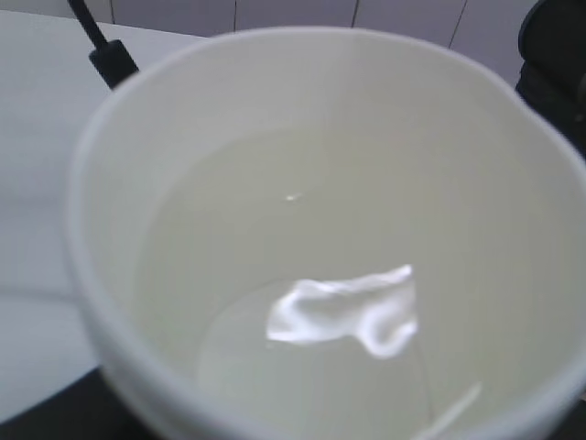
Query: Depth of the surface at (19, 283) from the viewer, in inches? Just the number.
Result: 11.9
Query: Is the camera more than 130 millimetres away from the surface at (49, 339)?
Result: yes
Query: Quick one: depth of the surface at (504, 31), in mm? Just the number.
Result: 1311
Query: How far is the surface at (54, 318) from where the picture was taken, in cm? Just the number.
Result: 28.9
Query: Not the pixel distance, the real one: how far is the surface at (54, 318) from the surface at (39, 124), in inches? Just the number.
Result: 8.8
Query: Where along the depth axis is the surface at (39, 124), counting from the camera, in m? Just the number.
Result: 0.431
